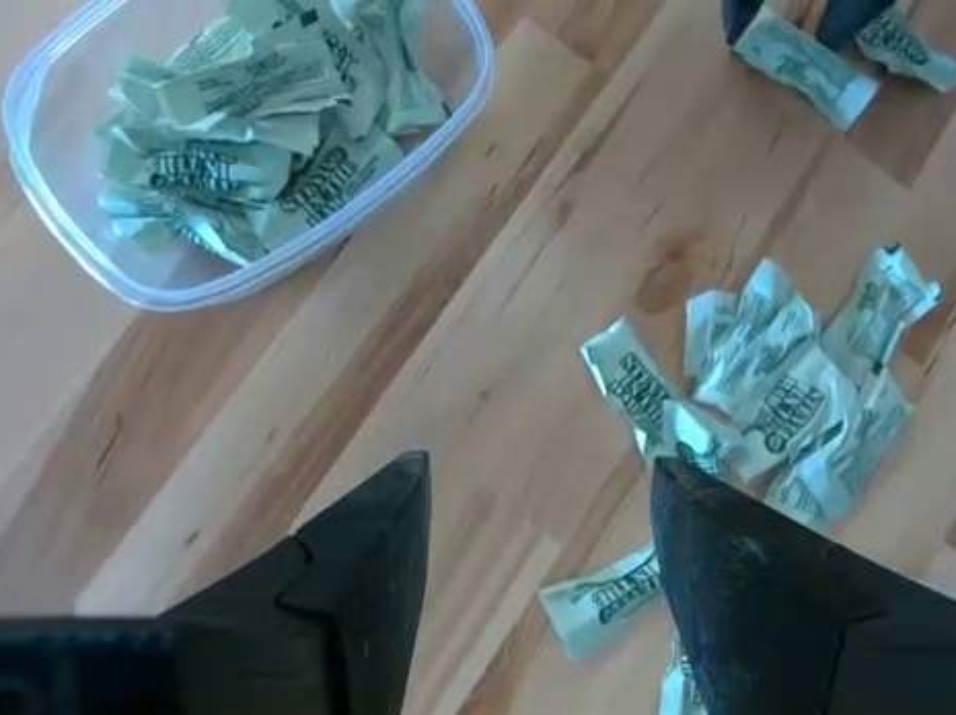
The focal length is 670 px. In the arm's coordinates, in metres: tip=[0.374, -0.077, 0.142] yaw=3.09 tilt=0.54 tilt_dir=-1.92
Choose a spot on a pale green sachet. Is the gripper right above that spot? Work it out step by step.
Pale green sachet: pixel (780, 50)
Going straight down, the gripper lands at: (453, 491)
Error right in the image ≈ 0.135 m
Error up in the image ≈ 0.182 m
Image right, in the arm's axes = (cos(yaw), sin(yaw)) = (cos(3.09), sin(3.09)) = (-0.999, 0.052)
Image up, in the arm's axes = (-sin(yaw), cos(yaw)) = (-0.052, -0.999)
Move = error right · image right + error up · image up = 0.135 · (-0.999, 0.052) + 0.182 · (-0.052, -0.999) = (-0.144, -0.175) m
Target = tip + move = (0.374, -0.077) + (-0.144, -0.175) = (0.230, -0.252) m
Length of the move = √((-0.144)² + (-0.175)²) = 0.227 m
Lined up (within 0.02 m)? 0.227 ≥ 0.02, so no
